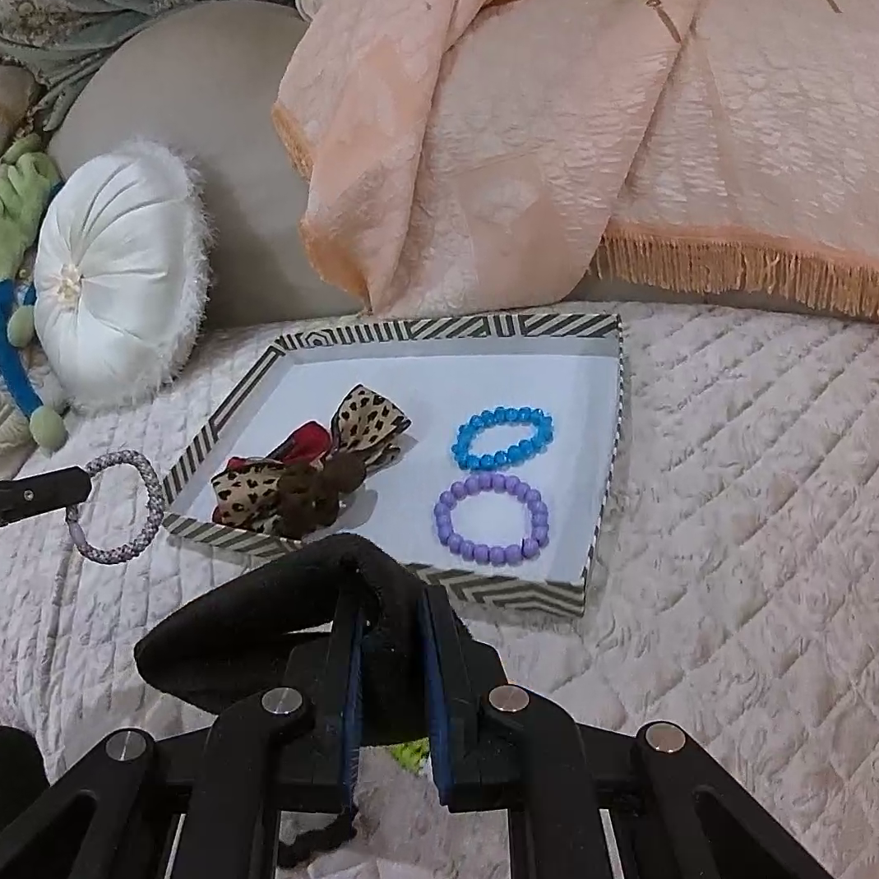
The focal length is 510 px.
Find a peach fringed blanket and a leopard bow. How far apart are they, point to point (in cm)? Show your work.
Peach fringed blanket: pixel (703, 91), depth ~ 23.8 cm
Leopard bow: pixel (287, 492), depth ~ 31.0 cm
Gap in the image plane ~ 42.1 cm
Depth gap = 31.0 - 23.8 = 7.2 cm
Distance = sqrt(gap in the image plane**2 + depth gap**2) = sqrt(42.1**2 + 7.2**2) = 42.7 cm
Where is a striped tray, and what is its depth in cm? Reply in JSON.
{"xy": [557, 362], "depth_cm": 37.4}
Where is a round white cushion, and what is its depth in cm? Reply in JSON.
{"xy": [122, 258], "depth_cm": 52.4}
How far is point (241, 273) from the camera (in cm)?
64.6
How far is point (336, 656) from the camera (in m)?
0.085
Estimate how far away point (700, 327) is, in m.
0.345
